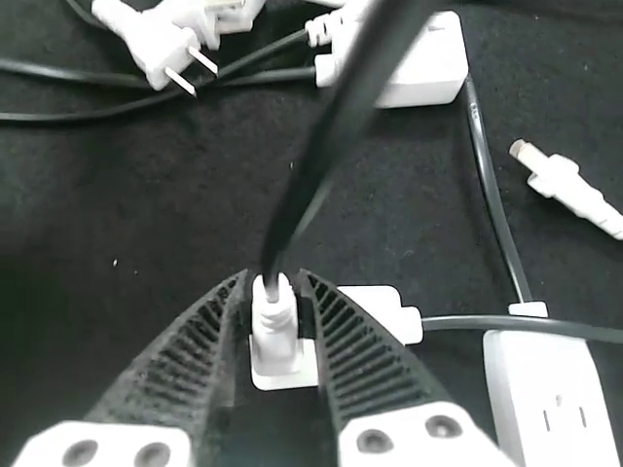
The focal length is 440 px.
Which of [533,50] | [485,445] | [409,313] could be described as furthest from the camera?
[533,50]

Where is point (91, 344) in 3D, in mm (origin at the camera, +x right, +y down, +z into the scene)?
(-73, 40, 151)

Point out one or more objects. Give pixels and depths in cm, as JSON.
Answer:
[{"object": "white plug", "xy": [276, 336], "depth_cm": 11.9}]

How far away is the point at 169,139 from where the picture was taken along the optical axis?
172 millimetres

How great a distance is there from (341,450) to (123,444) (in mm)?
35

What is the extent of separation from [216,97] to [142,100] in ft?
0.092

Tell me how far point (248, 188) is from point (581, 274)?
131mm

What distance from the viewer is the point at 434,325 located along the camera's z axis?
0.154 metres

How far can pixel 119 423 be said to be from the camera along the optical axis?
77 mm

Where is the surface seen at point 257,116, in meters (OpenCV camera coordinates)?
(-0.019, -0.044, 0.177)

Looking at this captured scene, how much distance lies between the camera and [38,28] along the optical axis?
18.1 centimetres

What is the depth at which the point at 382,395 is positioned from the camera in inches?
3.37

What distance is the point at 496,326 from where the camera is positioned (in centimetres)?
14.7

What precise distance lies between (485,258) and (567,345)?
0.040m

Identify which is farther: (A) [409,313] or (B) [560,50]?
(B) [560,50]

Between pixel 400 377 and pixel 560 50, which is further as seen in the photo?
pixel 560 50

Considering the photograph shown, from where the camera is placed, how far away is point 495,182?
173mm

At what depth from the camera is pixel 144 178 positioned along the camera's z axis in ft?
0.549
